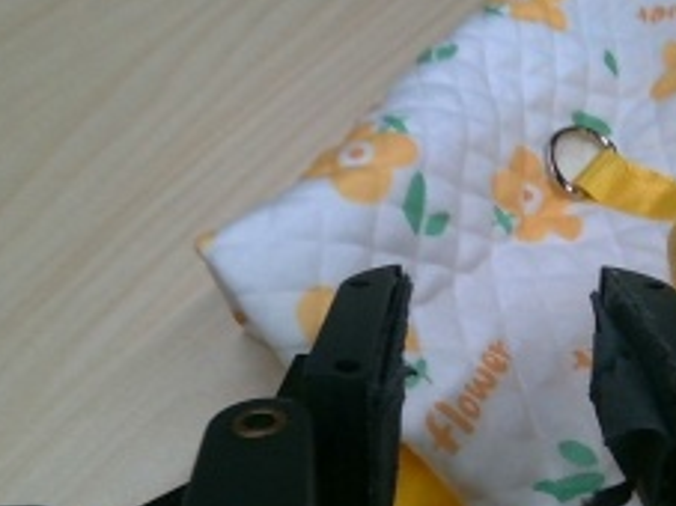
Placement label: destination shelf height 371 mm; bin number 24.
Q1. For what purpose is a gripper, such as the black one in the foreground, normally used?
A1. Grasping and holding objects.

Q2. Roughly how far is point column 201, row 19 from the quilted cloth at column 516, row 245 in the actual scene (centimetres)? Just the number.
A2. 14.9

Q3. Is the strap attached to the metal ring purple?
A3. No, the strap is yellow.

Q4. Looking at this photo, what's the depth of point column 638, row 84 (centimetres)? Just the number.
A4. 18.5

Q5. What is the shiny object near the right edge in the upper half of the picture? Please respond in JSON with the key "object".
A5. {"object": "metal ring"}

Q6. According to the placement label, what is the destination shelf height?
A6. 371 mm

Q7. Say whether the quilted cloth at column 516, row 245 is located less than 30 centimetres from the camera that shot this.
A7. yep

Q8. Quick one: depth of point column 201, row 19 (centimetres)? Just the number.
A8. 24.9

